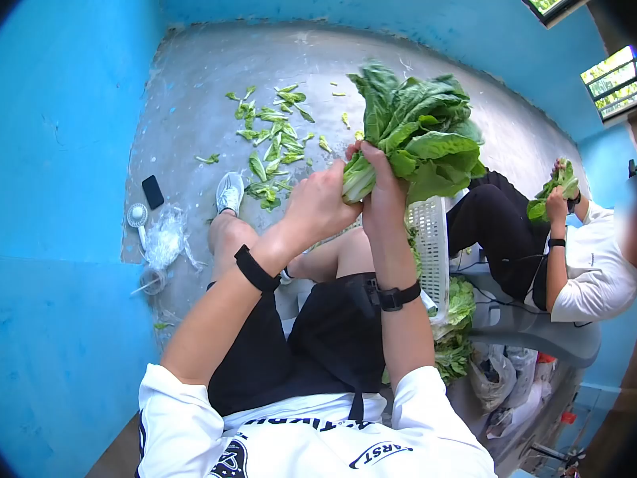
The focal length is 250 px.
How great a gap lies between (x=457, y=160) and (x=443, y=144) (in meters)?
0.059

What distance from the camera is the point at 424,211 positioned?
929 millimetres

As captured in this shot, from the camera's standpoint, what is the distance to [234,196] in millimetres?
865

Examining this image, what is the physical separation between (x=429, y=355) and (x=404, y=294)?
12.6 centimetres

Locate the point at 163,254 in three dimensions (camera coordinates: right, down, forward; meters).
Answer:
(-0.565, 0.056, 0.766)

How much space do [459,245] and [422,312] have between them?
84.7cm

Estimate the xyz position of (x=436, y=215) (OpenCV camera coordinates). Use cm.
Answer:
(45.1, -8.8, 85.4)

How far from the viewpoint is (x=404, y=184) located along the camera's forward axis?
1.014ft

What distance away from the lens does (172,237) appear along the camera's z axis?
0.822 m

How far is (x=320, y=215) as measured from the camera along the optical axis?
30.9 cm

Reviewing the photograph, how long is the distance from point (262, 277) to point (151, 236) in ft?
2.346

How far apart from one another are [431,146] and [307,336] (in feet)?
1.362

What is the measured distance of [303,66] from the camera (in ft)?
3.546

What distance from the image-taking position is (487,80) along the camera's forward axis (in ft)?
5.412

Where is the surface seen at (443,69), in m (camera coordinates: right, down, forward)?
(1.020, -1.355, 1.428)

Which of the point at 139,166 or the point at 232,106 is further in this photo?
the point at 232,106

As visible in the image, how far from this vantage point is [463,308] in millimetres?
779

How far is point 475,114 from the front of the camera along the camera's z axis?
4.979 ft

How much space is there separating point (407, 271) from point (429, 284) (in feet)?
2.200
